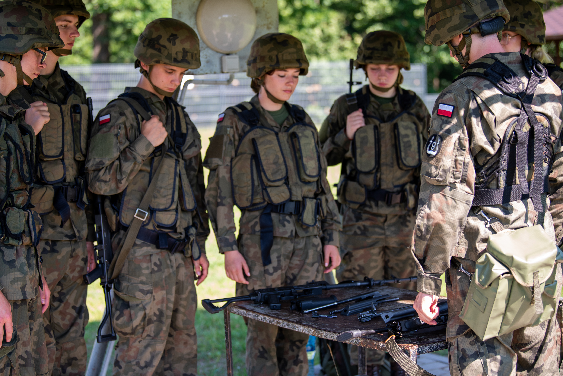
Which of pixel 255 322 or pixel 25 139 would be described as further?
pixel 255 322

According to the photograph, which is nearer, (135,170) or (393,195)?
(135,170)

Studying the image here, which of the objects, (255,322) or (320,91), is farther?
(320,91)

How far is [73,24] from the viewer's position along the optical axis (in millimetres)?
7207

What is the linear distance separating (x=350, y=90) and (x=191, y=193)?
2668 millimetres

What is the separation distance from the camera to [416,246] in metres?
4.83

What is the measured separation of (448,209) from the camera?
4.64 m

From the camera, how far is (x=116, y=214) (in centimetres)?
686

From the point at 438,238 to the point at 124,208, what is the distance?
8.67 ft

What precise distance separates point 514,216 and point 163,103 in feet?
10.7

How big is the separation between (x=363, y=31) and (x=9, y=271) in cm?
3954

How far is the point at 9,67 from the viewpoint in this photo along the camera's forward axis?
5.15 meters

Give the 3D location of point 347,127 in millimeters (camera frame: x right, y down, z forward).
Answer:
(515, -469, 8602)

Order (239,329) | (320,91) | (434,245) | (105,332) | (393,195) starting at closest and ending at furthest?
(434,245), (105,332), (393,195), (239,329), (320,91)

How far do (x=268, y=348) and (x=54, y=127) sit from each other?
199cm

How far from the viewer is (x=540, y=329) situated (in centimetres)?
484

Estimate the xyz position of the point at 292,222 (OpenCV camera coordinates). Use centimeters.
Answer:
(7, 23, 728)

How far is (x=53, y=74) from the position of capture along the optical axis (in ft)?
23.0

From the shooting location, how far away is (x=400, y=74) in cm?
884

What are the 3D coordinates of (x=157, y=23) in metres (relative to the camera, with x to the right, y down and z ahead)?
(-0.81, -1.07, 7.19)

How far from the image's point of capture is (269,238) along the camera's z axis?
7.09 m

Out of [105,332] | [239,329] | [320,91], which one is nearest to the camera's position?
[105,332]

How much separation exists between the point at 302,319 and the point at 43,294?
1353 millimetres
